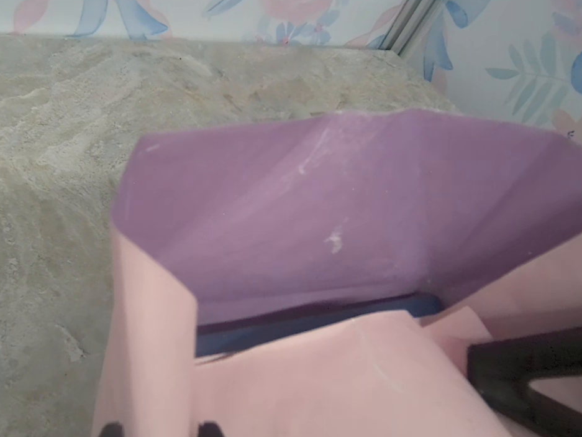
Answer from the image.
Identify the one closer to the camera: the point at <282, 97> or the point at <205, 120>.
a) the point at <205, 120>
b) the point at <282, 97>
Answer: a
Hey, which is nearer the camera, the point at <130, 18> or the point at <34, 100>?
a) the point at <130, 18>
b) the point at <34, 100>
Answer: b
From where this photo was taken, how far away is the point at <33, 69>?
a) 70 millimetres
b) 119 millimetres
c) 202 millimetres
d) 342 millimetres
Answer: d
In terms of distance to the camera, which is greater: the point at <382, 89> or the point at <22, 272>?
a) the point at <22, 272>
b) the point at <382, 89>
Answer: b
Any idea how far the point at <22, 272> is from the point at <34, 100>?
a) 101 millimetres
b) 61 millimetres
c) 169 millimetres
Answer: c
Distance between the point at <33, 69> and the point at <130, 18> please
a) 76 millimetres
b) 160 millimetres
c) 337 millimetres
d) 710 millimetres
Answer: b
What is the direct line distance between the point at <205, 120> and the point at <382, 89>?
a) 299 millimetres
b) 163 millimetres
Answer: a
